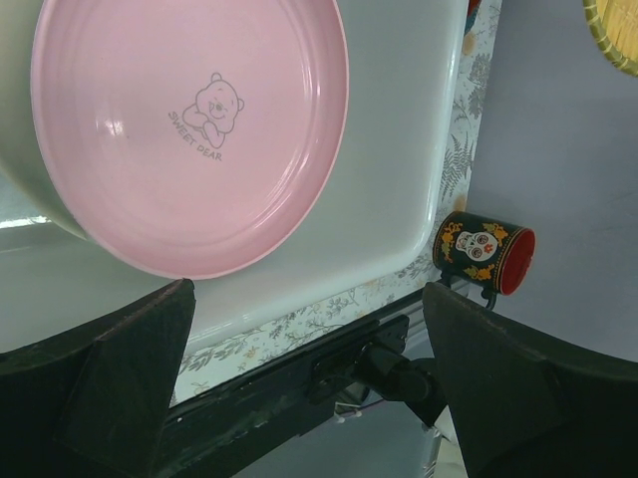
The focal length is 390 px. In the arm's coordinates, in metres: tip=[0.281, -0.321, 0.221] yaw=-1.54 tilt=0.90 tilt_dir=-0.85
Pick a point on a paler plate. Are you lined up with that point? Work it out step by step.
Paler plate: pixel (16, 149)
Spot straight below the gripper: (172, 224)
Error right in the image ≈ -0.065 m
Error up in the image ≈ 0.047 m
Image right, in the arm's axes = (cos(yaw), sin(yaw)) = (cos(-1.54), sin(-1.54)) = (0.031, -1.000)
Image up, in the arm's axes = (-sin(yaw), cos(yaw)) = (1.000, 0.031)
Move = error right × image right + error up × image up = -0.065 × (0.031, -1.000) + 0.047 × (1.000, 0.031) = (0.045, 0.066) m
New position = tip + move = (0.281, -0.321) + (0.045, 0.066) = (0.326, -0.255) m
Length of the move = √(0.045² + 0.066²) = 0.080 m
Lined up (within 0.02 m)? 0.080 ≥ 0.02, so no
